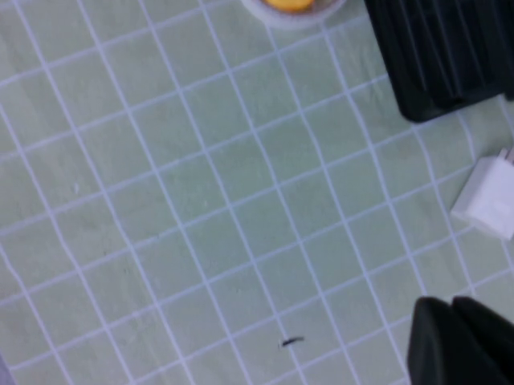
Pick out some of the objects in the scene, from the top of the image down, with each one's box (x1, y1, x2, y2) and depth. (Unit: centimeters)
white bowl: [241, 0, 346, 30], 35.9 cm
black plastic tray: [365, 0, 514, 122], 35.1 cm
white power adapter: [451, 148, 514, 240], 37.4 cm

